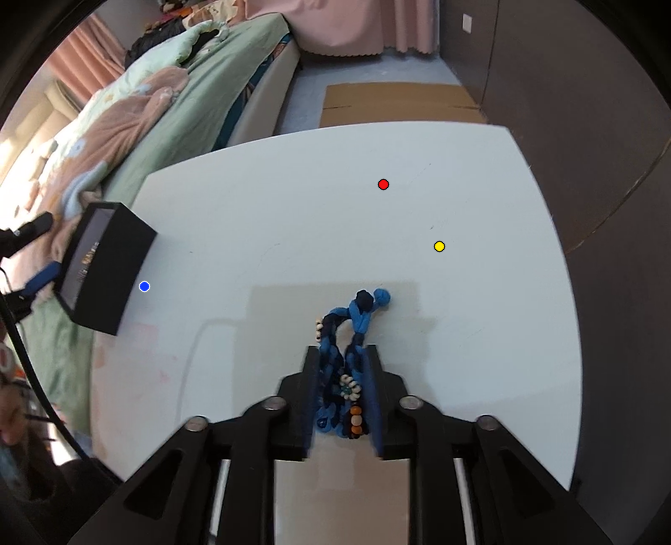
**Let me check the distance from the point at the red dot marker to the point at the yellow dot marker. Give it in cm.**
6.5 centimetres

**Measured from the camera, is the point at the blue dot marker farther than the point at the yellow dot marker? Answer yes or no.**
Yes

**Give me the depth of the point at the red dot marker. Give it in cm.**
18.2 centimetres

